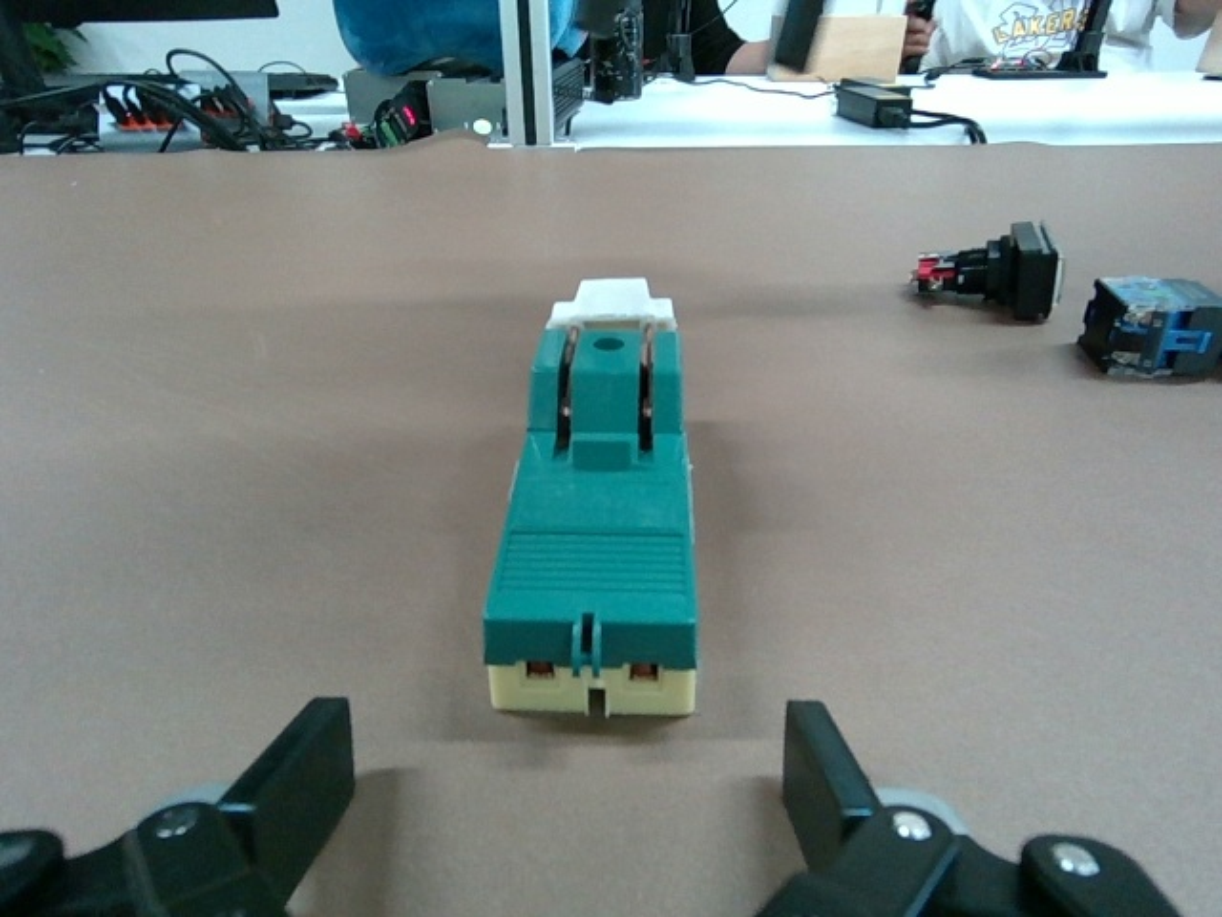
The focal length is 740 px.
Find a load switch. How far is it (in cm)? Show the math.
Pixel: (590, 516)
Endpoints: (510, 498), (692, 498)
Span in pixels = 692 − 510 = 182 px
True span ≈ 4.2 cm
Distance from the camera = focal length × true span / span in pixels = 740 × 4.2 / 182 = 17.1 cm
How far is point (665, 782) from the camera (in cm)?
14.7
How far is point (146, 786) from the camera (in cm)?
14.6
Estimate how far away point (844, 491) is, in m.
0.229
